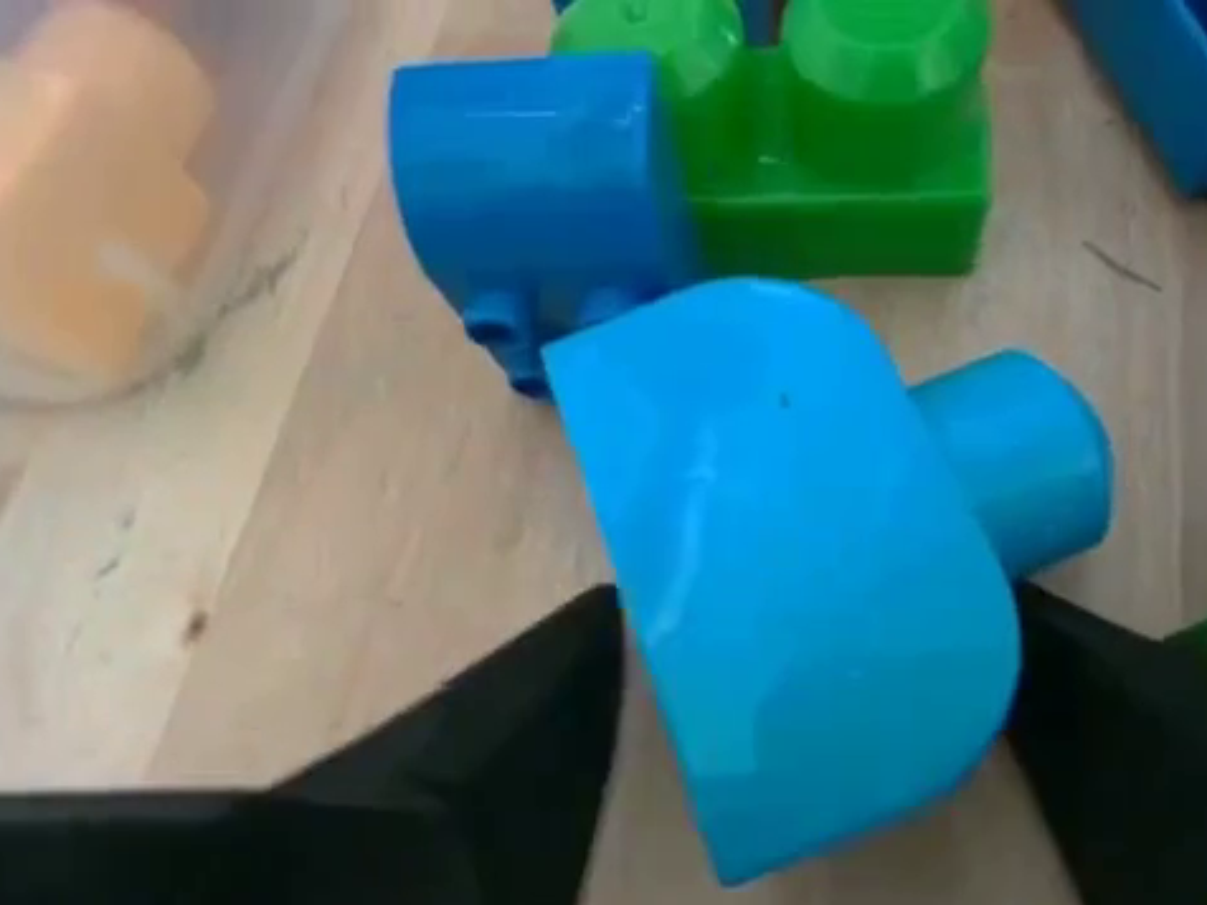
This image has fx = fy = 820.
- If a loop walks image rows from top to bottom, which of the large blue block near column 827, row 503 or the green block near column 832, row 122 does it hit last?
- The large blue block.
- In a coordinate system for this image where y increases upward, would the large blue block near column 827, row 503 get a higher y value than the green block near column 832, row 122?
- No.
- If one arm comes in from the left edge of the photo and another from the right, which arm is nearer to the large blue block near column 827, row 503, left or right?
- Right.
